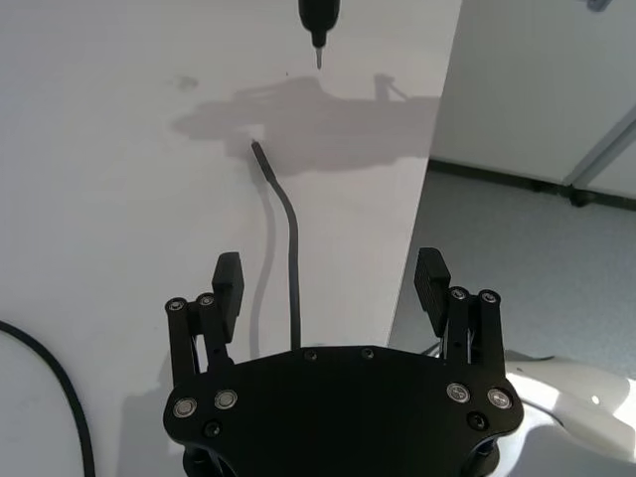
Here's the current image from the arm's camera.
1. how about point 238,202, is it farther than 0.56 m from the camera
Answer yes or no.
No
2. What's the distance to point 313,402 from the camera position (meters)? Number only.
0.099
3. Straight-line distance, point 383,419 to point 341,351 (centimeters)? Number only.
2.4
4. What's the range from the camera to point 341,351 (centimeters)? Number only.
11.3
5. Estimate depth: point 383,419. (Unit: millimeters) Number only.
95
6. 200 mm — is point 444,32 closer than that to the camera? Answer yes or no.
No
